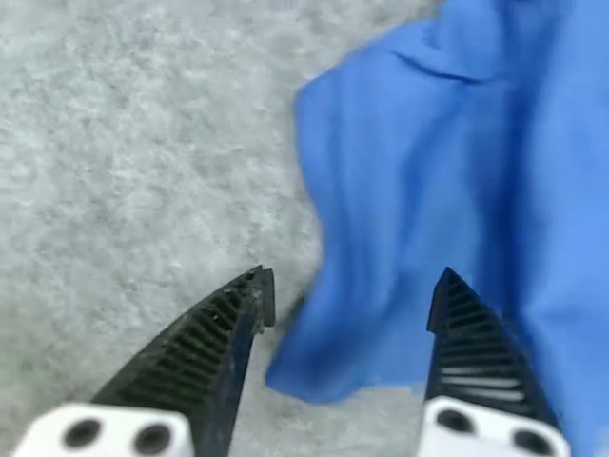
greater camera distance (point (508, 342), point (415, 169)): point (415, 169)
point (137, 297) distance from viewpoint: 138mm
point (68, 229) or point (65, 379) in front: point (68, 229)
point (152, 239) z-depth: 129mm
camera range to point (537, 110): 110mm
